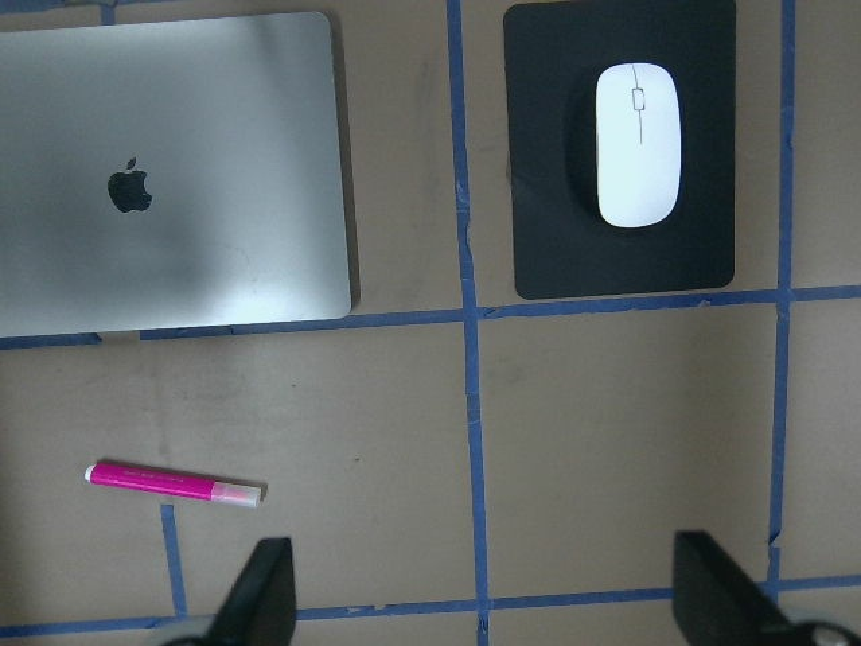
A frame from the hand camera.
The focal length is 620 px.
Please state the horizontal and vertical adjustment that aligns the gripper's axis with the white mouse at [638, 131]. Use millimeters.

right 125, up 161

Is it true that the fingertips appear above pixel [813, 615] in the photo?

yes

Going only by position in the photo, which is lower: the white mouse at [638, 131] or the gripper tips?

the gripper tips

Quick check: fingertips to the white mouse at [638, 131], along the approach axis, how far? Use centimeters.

28.4

